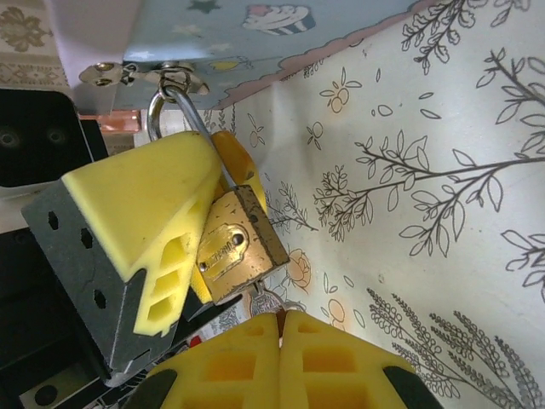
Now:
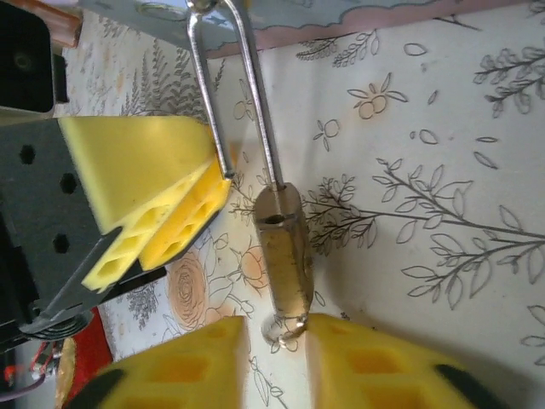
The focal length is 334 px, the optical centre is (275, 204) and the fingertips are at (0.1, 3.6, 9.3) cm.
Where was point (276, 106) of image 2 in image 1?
[276, 127]
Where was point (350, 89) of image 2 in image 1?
[321, 91]
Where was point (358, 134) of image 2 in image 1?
[336, 127]
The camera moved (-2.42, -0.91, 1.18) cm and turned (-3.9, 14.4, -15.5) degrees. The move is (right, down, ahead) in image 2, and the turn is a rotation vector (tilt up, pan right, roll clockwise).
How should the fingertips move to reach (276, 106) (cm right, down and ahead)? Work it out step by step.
Match in image 1: (276, 127)
Lens distortion: small
Without the rotation = (276, 127) rotated by (3.9, -14.4, 15.5) degrees = (216, 92)
Shift in x = 216 - 276 = -60 px
Pixels from centre = 216 - 275 = -59 px
Depth = (focal length × move right - pixels from centre × move ahead) / shift = (334 × (-2.42) - (-59) × 1.18) / (-60) = (-808.28 - (-69.62)) / (-60) = -738.66 / (-60) = 12.3 cm
Right of the camera = (x - centre x) × depth / focal length = (276 - 275) × 12.3 / 334 = 0.0 cm
Down from the camera = (y - centre y) × depth / focal length = (106 - 204) × 12.3 / 334 = -3.6 cm
Offset = (right, down, depth) - fingertips = (0.0, -3.6, 12.3) - (0.1, 3.6, 9.3) = (-0.1, -7.2, 3.0) cm
Would the fingertips close on that exact spot? no
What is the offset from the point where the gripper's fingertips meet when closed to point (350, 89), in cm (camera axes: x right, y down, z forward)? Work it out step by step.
Match in image 1: (321, 91)
Lens distortion: small
Without the rotation = (321, 91) rotated by (3.9, -14.4, 15.5) degrees = (270, 72)
Shift in x = 270 - 350 = -80 px
Pixels from centre = 270 - 275 = -5 px
Depth = (focal length × move right - pixels from centre × move ahead) / shift = (334 × (-2.42) - (-5) × 1.18) / (-80) = (-808.28 - (-5.9)) / (-80) = -802.38 / (-80) = 10.0 cm
Right of the camera = (x - centre x) × depth / focal length = (350 - 275) × 10.0 / 334 = 2.2 cm
Down from the camera = (y - centre y) × depth / focal length = (89 - 204) × 10.0 / 334 = -3.4 cm
Offset = (right, down, depth) - fingertips = (2.2, -3.4, 10.0) - (0.1, 3.6, 9.3) = (2.1, -7.0, 0.7) cm
Would the fingertips close on that exact spot? no
